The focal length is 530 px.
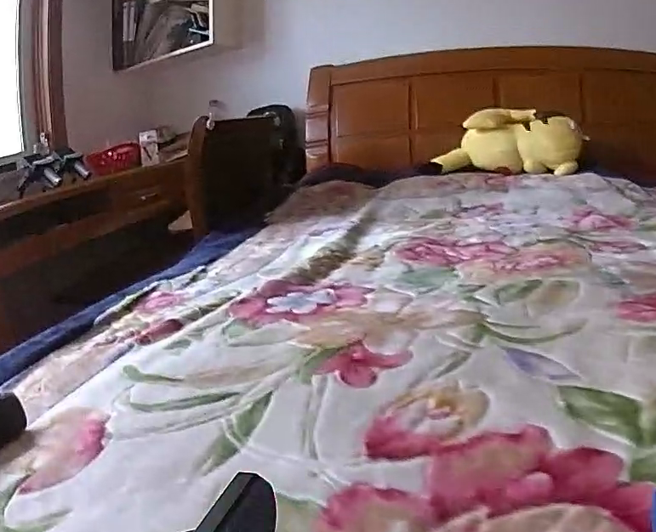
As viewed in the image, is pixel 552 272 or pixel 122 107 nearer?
pixel 552 272

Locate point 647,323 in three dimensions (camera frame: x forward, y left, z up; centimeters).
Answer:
(49.3, -34.0, -5.7)

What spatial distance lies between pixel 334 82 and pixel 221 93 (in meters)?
0.531

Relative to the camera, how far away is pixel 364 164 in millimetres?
1845

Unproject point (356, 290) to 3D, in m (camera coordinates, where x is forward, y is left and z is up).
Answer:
(0.783, -0.043, -0.036)

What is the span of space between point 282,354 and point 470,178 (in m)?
1.052

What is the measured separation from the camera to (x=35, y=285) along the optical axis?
4.487 ft

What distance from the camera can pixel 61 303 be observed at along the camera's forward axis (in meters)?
1.458

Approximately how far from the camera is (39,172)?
151.1 cm

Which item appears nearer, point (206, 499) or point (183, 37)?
point (206, 499)

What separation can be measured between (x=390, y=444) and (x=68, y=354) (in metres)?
0.536

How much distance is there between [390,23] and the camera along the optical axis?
1814 millimetres

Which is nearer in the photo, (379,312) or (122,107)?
(379,312)

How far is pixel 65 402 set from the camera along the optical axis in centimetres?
54.3

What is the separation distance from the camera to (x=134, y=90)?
2.150 metres

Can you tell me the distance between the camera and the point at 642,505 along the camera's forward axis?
255 millimetres

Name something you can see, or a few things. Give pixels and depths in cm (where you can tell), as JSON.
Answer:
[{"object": "wooden headboard", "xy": [501, 100]}, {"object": "yellow plush toy", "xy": [527, 143], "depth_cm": 142.4}, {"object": "cream floral blanket", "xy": [468, 355], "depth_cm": 51.4}]

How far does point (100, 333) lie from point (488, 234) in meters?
0.737
